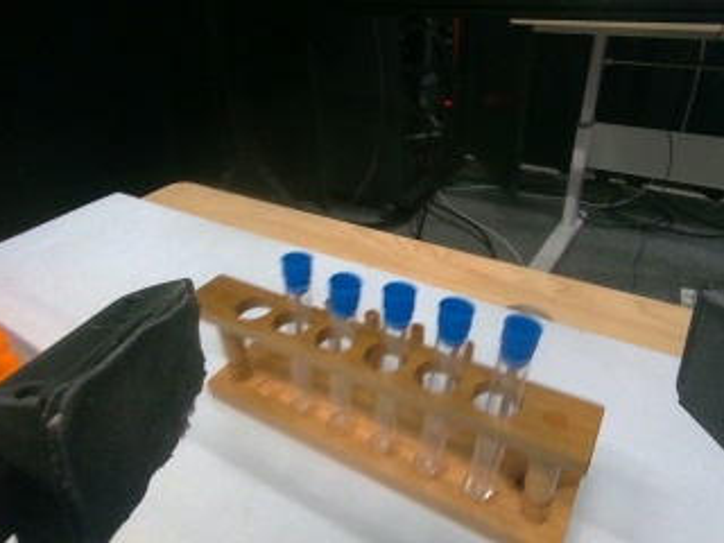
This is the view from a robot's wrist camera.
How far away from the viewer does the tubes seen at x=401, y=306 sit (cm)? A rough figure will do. Approximately 23 centimeters.
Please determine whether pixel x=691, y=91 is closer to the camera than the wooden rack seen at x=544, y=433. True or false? False.
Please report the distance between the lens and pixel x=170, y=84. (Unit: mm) Approximately 1466 millimeters.
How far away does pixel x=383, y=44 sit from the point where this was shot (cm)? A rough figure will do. Approximately 146 centimeters.
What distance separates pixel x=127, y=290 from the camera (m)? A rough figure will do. Approximately 0.47 meters.
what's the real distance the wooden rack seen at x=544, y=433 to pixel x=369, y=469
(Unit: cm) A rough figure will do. Approximately 12 centimeters.
